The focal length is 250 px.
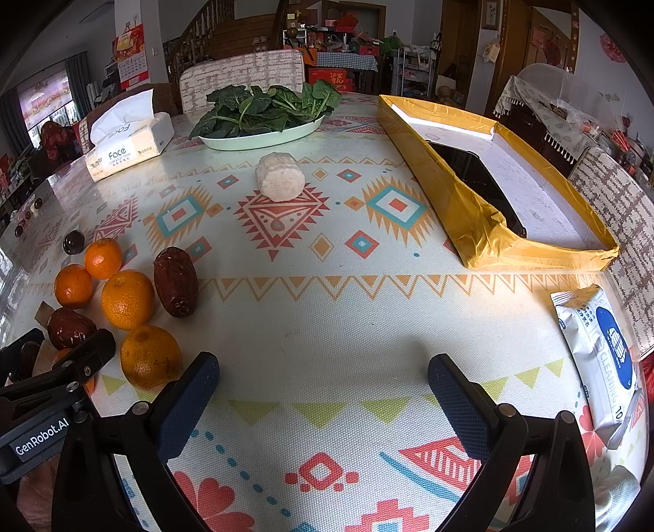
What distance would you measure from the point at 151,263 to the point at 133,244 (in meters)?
0.043

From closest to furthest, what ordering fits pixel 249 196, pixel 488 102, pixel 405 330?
pixel 405 330 < pixel 249 196 < pixel 488 102

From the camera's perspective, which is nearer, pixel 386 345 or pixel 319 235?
pixel 386 345

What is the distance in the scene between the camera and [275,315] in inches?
5.22

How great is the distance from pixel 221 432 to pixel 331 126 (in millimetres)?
360

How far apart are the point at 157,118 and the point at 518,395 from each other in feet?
1.647

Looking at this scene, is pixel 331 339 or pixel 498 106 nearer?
pixel 331 339

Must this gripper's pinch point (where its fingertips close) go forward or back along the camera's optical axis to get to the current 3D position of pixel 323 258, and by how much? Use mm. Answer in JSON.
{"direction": "forward", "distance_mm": 27}

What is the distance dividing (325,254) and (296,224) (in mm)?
36

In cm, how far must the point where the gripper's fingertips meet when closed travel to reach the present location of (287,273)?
5.1

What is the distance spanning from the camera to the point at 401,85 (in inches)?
104.80

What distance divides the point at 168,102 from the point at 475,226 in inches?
37.53

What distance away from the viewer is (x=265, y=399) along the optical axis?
0.106m

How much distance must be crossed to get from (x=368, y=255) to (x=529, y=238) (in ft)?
0.545

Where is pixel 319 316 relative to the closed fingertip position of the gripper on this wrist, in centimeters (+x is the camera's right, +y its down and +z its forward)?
(-0.3, -1.9, 0.3)

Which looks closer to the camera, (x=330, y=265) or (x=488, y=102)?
(x=330, y=265)

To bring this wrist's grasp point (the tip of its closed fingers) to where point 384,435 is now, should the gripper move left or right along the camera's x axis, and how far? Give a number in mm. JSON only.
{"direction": "right", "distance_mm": 27}

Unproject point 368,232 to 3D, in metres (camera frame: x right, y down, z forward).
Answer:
(0.032, -0.035, 0.171)

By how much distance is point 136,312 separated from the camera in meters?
0.109

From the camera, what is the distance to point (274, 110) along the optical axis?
0.729ft

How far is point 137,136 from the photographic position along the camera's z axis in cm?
23.8

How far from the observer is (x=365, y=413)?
102 mm

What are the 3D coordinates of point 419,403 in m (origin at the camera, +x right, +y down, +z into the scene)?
(0.046, 0.057, 0.103)

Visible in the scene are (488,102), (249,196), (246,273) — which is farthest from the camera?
(488,102)

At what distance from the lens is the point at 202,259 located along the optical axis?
15.7 centimetres

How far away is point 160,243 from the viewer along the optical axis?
0.168 m

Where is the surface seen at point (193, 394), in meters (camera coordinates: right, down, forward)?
(-0.049, 0.043, 0.080)
